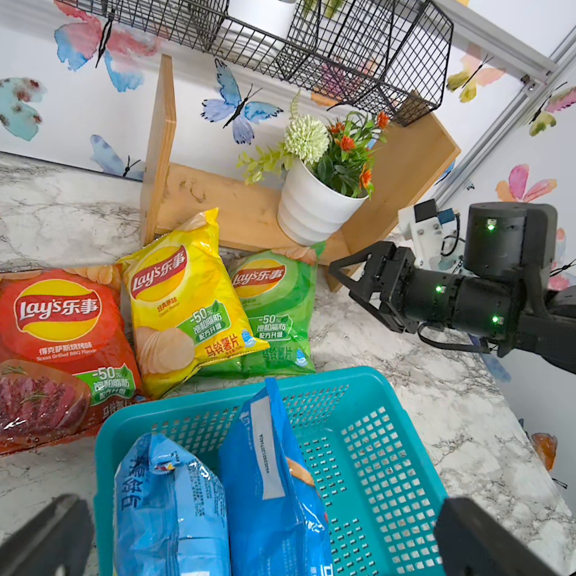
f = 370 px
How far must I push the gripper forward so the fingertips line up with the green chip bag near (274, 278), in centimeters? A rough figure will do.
Roughly 39 centimeters.

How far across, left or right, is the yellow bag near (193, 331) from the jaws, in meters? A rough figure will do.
Something like 0.08 meters to the left.

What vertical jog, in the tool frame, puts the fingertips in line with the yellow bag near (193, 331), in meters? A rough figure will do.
In the tool frame, the vertical correction needed to align with the yellow bag near (193, 331) is 0.13 meters down.

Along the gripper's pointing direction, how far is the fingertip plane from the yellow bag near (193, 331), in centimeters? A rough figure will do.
Looks like 29 centimeters.

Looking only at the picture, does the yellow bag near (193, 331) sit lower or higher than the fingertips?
In the picture, the yellow bag near (193, 331) appears higher than the fingertips.

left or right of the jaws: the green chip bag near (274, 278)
Right, that's it.

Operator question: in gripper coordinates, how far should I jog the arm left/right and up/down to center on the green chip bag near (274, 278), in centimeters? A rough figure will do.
It's 2 centimeters to the right and 11 centimeters down in the gripper's frame.

